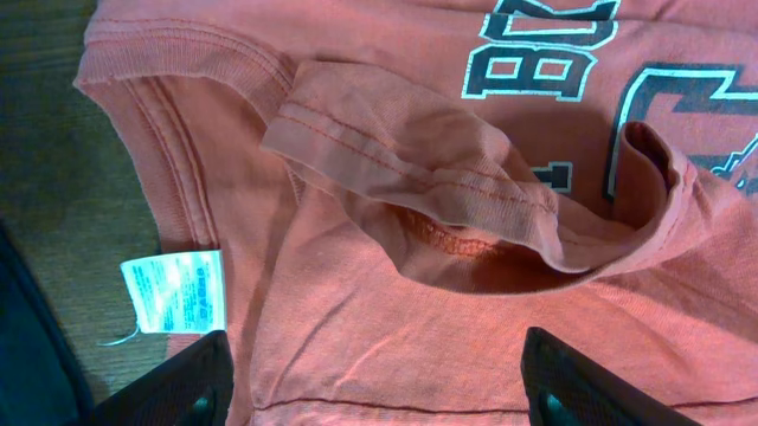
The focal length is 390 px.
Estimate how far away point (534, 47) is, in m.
0.14
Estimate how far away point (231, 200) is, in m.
0.15
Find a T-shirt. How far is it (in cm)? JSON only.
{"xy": [458, 169], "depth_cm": 10.9}
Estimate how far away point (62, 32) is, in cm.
15.0
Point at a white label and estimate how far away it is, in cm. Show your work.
Position in the image: (174, 282)
Endpoints: (132, 298), (224, 290)
Apparent size = √((224 - 132)² + (298 - 290)²) = 92 px
Real size ≈ 3.6 cm
Distance from the camera = focal length × real size / apparent size = 390 × 3.6 / 92 = 15.3 cm
